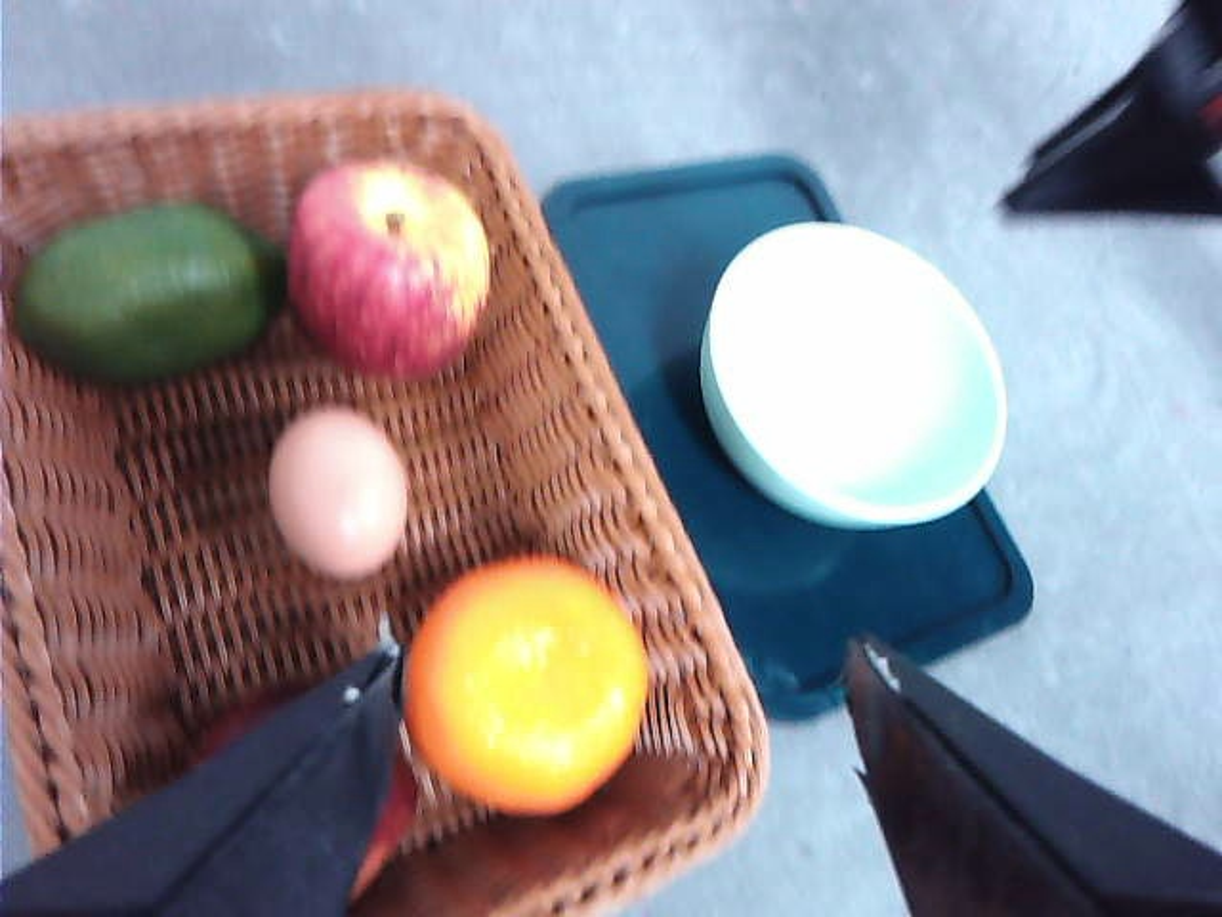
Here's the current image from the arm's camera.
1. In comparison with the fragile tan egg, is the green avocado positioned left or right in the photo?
Left.
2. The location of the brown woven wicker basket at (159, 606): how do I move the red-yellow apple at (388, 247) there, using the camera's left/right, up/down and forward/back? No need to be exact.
Left 8 centimetres; down 12 centimetres; forward 0 centimetres.
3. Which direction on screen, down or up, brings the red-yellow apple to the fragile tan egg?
Down.
